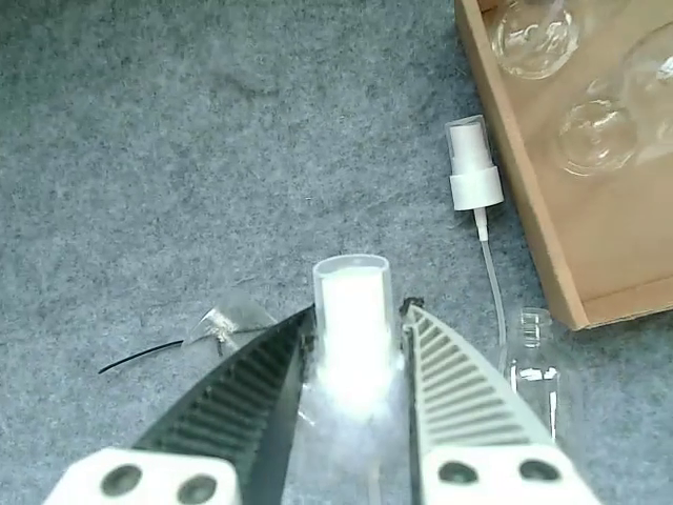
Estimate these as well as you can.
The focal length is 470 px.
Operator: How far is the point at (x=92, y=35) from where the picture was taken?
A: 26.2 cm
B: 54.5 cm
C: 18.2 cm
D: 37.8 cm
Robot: A: 26.2 cm
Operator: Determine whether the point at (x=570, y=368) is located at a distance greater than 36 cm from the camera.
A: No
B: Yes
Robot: A: No
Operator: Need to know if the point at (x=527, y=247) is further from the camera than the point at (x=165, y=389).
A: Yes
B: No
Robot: B: No
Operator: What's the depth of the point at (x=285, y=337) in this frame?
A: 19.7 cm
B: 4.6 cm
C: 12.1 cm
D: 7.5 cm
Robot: C: 12.1 cm
